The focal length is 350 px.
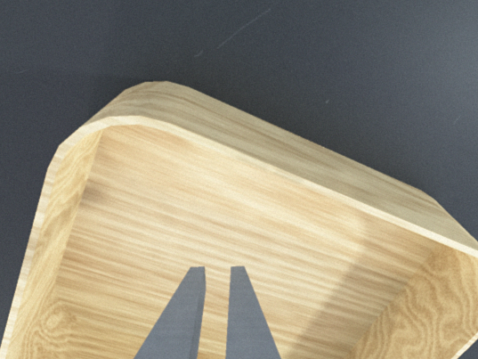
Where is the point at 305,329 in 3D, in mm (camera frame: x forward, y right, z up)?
(224, 42, -94)

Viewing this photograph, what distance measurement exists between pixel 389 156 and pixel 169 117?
0.376 ft

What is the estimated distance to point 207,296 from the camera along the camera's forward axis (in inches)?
8.22

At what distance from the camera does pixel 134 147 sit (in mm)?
165

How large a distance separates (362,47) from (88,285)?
0.620 ft

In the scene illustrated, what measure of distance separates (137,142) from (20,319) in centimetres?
9.0

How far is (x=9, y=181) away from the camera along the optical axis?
17.5cm

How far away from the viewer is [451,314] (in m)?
0.173

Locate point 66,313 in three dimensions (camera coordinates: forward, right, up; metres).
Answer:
(0.209, -0.099, -0.077)

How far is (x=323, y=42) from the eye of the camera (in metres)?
0.148

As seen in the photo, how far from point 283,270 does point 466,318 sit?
9.1cm

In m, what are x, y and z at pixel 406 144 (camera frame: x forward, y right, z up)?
(0.170, 0.083, 0.017)

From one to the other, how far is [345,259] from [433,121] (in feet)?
0.286

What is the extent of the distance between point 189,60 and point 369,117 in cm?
8.8

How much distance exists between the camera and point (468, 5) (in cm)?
14.2

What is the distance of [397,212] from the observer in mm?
133

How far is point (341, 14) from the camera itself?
0.468ft

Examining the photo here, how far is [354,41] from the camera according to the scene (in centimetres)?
14.8
